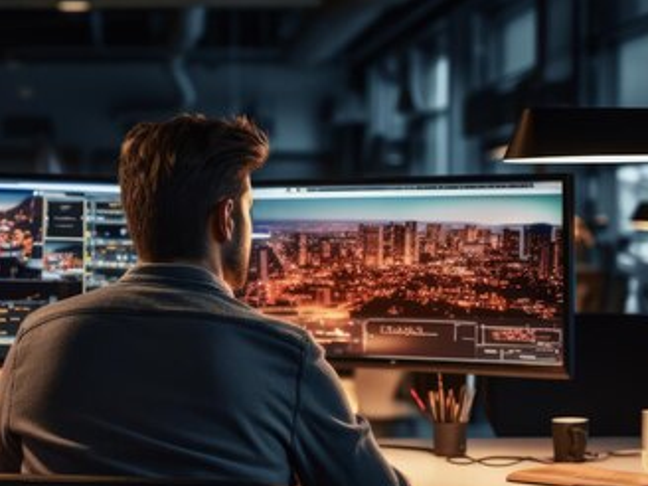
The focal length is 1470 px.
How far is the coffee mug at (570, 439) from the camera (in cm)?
298.4
